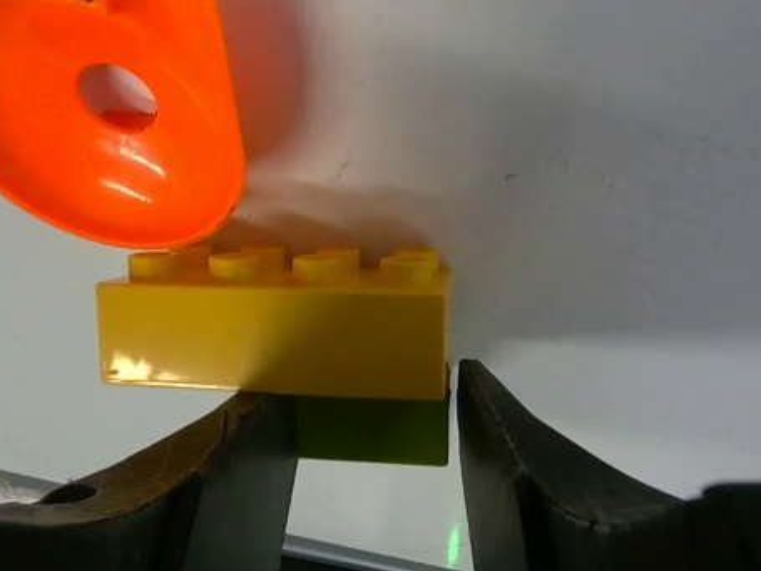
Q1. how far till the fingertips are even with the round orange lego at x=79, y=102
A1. 0.8 cm from the fingertips.

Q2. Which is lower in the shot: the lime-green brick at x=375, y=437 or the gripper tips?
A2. In the shot, the lime-green brick at x=375, y=437 appears lower than the gripper tips.

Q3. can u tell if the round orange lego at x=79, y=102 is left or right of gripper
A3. Going by the photo, left.

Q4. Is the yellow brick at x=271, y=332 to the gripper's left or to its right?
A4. Pretty sure it's left.

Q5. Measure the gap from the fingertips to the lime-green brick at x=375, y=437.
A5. The fingertips are 1.7 cm from the lime-green brick at x=375, y=437.

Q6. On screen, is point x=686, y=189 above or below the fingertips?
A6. Point x=686, y=189 appears above the fingertips in the photo.

